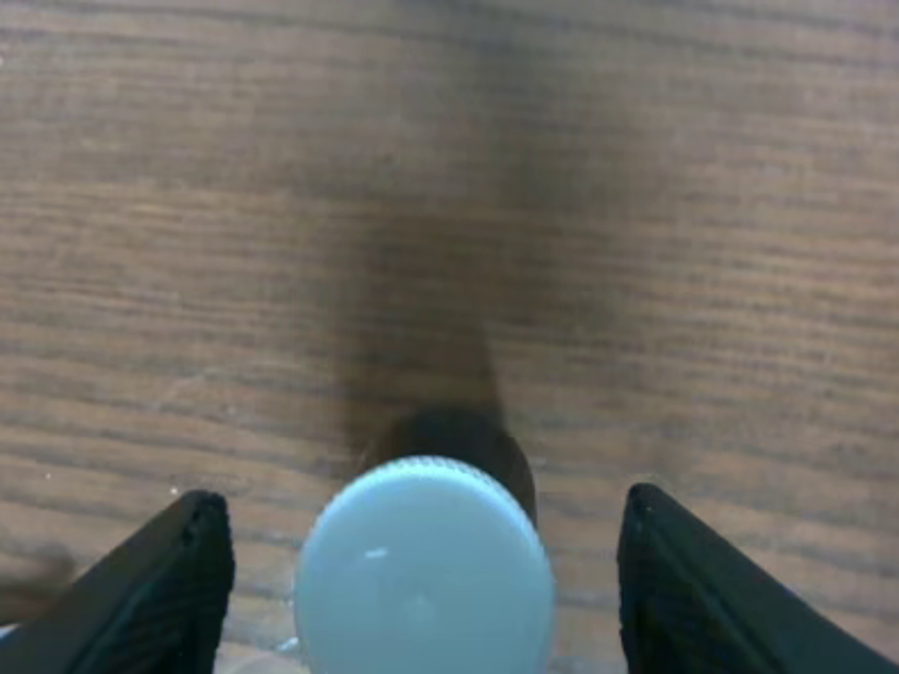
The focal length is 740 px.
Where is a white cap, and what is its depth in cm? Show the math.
Pixel: (424, 581)
Endpoints: (299, 565), (549, 565)
Span in pixels = 549 − 299 = 250 px
Actual span ≈ 2.7 cm
Depth = focal length × actual span ÷ span in pixels = 740 × 2.7 ÷ 250 = 8.0 cm
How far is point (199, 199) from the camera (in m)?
0.218
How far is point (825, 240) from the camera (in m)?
0.203
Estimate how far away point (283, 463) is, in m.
0.195
